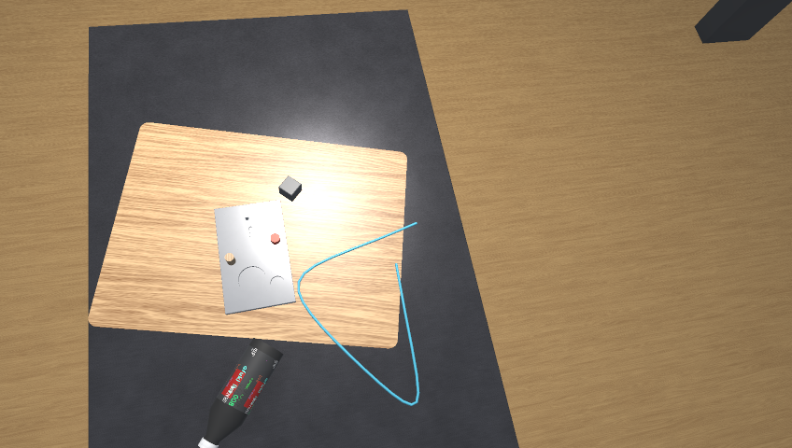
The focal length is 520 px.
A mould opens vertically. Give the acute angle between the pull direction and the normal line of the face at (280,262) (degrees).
0 deg

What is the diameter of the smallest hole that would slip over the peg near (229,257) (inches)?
0.6 in

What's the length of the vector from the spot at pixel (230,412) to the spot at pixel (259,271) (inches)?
10.2 in

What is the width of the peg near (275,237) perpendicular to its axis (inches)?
0.7 in

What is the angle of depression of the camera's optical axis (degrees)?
68 deg

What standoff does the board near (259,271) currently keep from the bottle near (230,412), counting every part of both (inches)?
2.3 in

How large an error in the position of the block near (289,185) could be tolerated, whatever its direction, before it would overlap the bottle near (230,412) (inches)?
11.1 in

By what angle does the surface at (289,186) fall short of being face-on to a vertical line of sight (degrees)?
1 deg

